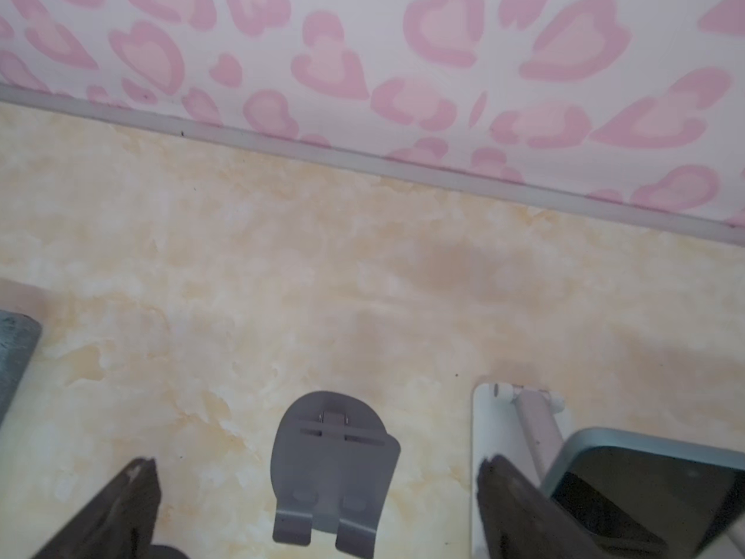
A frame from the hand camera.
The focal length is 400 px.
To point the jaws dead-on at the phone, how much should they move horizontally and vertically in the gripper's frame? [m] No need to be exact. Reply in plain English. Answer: For the TCP to aim directly at the phone, the required in-plane correction is 0.14 m to the right and 0.06 m down.
